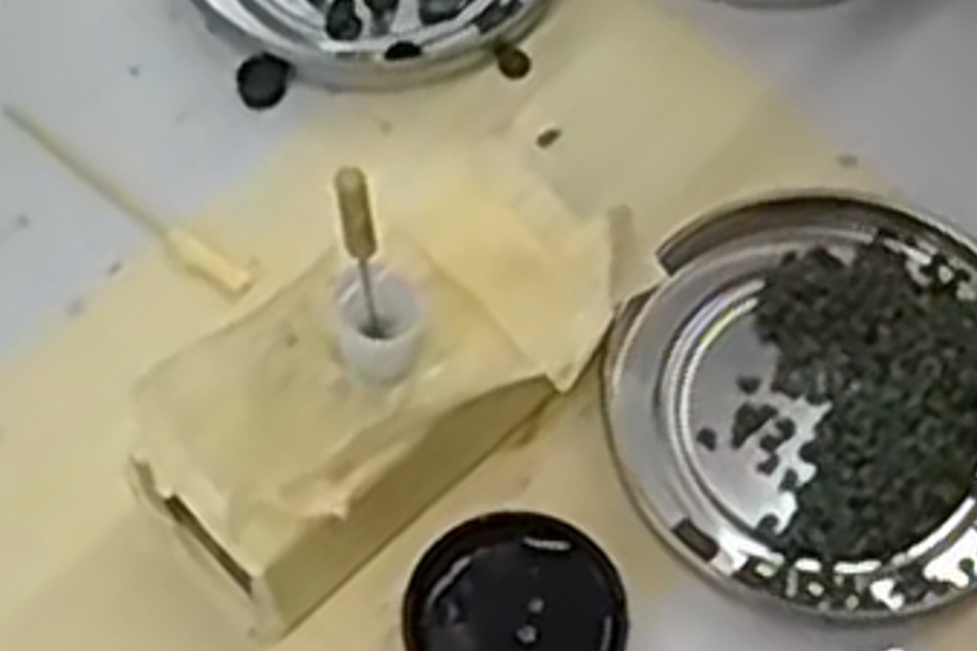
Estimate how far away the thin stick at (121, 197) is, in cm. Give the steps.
Edges: (2, 112), (250, 289)
Physical span ≈ 5.5 cm
Span in the image = √((250 − 2)² + (289 − 112)²) = 305 px
Focal length ≈ 1800 px
Depth = focal length × physical span ÷ span in the image = 1800 × 5.5 ÷ 305 = 32.5 cm
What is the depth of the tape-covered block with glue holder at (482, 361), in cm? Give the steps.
Edges: (180, 543), (565, 202)
Physical span ≈ 8.1 cm
Span in the image = √((565 − 180)² + (543 − 202)²) = 514 px
Depth = focal length × physical span ÷ span in the image = 1800 × 8.1 ÷ 514 = 28.4 cm
